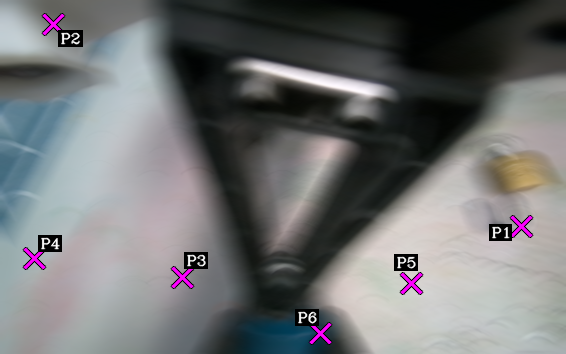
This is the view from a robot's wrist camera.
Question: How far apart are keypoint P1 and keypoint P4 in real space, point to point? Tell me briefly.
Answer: Roughly 490 millimeters.

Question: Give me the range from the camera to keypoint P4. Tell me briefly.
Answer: It's about 267 millimeters away.

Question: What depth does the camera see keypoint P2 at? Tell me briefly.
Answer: About 59 millimeters from the camera.

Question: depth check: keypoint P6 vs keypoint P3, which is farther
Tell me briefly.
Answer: The more distant is keypoint P3.

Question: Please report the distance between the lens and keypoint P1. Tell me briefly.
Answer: Close to 126 millimeters.

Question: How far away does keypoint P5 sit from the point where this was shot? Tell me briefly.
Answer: 132 millimeters, roughly.

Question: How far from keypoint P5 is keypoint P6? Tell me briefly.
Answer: Roughly 87 millimeters.

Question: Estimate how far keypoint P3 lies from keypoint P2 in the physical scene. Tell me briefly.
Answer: Estimated: 178 millimeters.

